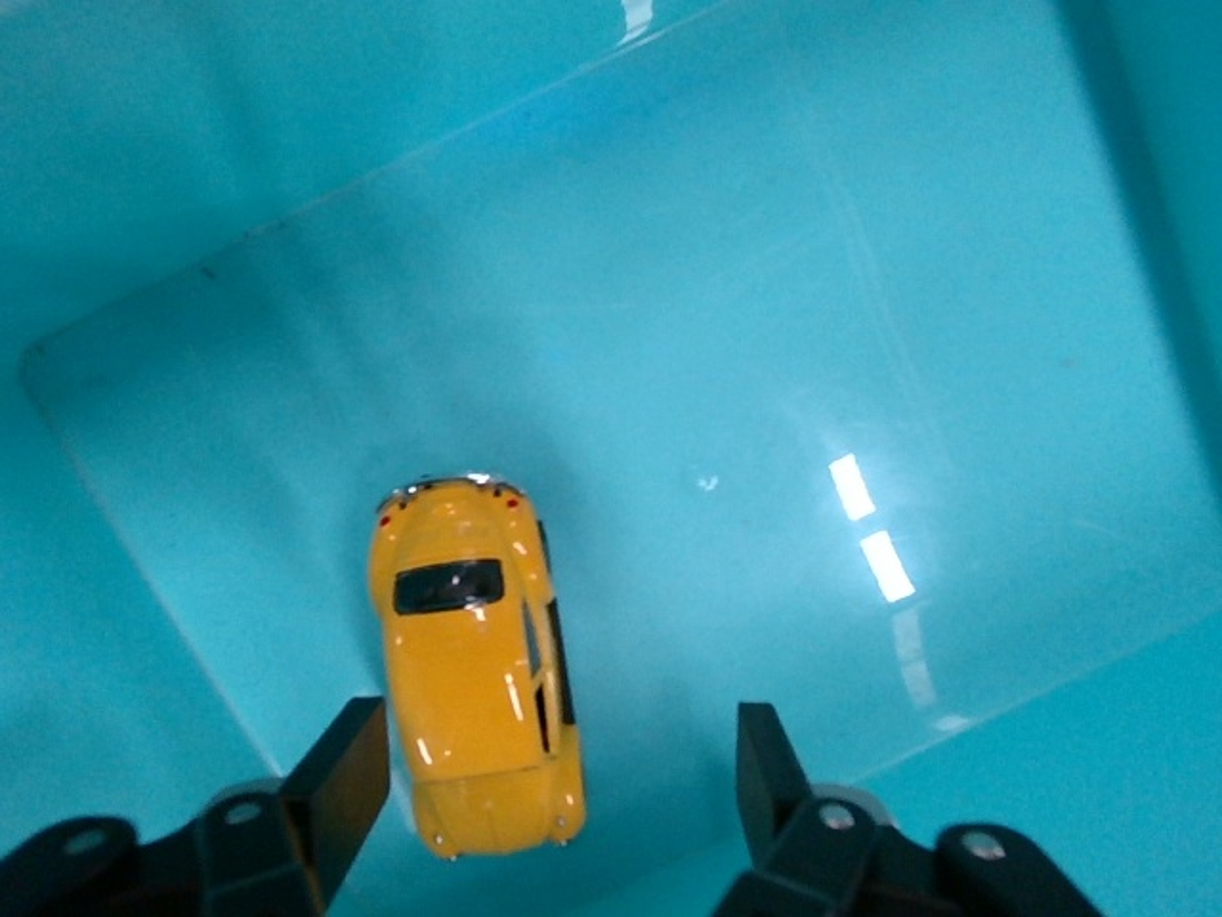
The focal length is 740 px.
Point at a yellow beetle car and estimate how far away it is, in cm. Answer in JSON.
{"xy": [472, 669], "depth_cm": 17.4}
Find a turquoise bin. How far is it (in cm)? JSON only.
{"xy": [174, 115], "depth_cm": 13.0}
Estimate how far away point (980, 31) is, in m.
0.192
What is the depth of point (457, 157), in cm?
18.9
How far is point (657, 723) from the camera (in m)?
0.220
